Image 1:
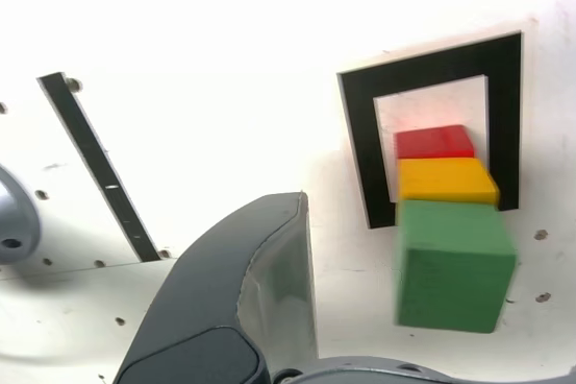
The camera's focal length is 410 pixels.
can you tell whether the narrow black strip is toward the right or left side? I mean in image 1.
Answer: left
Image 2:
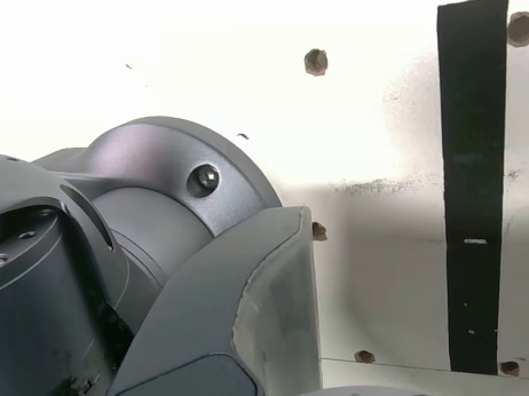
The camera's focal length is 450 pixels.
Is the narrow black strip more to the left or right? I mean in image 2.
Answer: right
